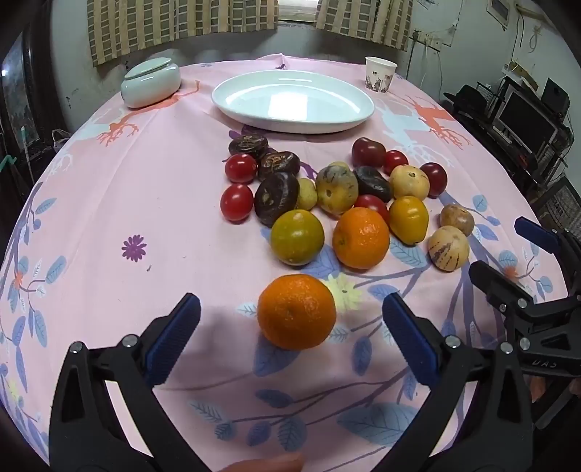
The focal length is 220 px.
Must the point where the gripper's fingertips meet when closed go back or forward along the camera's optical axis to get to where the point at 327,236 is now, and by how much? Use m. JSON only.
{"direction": "forward", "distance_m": 0.054}

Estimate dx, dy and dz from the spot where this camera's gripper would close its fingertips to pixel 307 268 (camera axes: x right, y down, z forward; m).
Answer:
(0.013, -0.006, 0.036)

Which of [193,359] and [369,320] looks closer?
[193,359]

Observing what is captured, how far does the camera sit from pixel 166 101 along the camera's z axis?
340mm

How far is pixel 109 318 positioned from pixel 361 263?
0.199 meters

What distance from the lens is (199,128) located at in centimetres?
26.4

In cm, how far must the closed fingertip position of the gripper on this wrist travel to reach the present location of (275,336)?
3.1

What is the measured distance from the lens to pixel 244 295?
0.150m

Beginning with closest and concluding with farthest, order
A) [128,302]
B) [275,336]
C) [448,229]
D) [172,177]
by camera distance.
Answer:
[275,336], [128,302], [448,229], [172,177]

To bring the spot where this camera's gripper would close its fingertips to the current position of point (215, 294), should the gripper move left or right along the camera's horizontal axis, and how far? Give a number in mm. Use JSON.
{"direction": "left", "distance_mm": 53}

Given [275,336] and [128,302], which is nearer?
[275,336]

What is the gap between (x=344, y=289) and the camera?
0.157 m

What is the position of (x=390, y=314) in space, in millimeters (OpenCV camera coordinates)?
(49, 41, 97)

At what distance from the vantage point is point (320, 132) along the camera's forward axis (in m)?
0.255

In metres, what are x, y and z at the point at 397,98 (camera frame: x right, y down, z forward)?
(0.245, -0.301, 0.403)

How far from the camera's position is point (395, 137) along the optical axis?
297mm

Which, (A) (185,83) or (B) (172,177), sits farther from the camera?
(A) (185,83)

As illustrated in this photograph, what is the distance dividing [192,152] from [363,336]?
0.841ft

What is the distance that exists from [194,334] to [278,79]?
0.438 m

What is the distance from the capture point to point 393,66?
338 millimetres

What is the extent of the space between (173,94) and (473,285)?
583mm

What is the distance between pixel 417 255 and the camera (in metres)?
0.179

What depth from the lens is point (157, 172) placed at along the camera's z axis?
215 millimetres

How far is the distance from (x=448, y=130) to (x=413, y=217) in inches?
13.07

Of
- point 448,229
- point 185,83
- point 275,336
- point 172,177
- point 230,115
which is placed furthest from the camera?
point 185,83

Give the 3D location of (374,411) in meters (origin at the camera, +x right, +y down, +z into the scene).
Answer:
(0.055, 0.118, 0.101)

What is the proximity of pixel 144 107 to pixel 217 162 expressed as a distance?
0.297m
